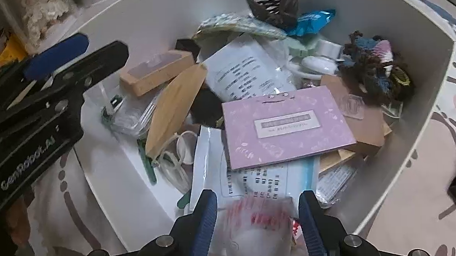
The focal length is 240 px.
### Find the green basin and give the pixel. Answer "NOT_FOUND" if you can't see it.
NOT_FOUND

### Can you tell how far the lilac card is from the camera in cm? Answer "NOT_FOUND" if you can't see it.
17.8

